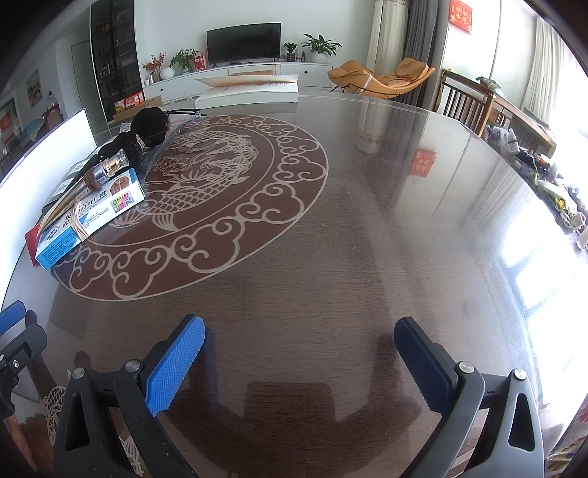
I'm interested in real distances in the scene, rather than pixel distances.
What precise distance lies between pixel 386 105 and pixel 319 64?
2.385 m

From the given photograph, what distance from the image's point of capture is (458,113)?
1.441 m

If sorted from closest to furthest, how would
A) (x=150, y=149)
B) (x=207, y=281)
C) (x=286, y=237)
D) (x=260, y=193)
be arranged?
(x=207, y=281), (x=286, y=237), (x=260, y=193), (x=150, y=149)

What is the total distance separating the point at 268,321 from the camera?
120mm

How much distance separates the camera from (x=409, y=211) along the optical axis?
0.593 ft

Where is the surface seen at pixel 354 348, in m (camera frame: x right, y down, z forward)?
(0.030, 0.051, 0.112)

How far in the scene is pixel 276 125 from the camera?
285 millimetres

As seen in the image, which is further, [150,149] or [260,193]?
[150,149]

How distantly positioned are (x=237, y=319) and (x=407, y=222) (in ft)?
0.492

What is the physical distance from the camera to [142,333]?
108 mm

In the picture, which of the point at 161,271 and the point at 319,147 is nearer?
the point at 161,271

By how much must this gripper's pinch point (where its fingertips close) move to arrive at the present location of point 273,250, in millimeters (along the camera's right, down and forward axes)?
(-17, -38, 20)

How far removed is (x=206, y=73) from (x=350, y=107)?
266.4cm

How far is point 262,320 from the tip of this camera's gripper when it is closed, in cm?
2.3

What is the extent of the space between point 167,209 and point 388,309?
0.624 ft

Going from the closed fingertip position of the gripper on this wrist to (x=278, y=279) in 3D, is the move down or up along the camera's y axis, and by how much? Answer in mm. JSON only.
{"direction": "up", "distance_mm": 20}

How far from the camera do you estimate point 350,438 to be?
0.081 m

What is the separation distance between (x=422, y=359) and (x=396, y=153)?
257 mm

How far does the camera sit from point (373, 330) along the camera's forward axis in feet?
0.386

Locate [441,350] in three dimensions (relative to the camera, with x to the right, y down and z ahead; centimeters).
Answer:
(6.0, 4.1, 7.4)

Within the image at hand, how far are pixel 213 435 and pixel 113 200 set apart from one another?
20.4cm

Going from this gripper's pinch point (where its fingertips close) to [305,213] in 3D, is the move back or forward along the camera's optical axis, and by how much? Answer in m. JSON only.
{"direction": "forward", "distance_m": 0.043}

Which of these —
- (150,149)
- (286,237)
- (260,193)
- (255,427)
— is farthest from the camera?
(150,149)

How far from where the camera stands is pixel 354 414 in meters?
0.090

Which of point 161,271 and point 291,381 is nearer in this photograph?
point 291,381

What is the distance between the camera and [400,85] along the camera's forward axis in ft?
4.699

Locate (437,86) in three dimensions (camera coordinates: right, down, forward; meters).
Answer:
(1.368, -1.633, 1.445)
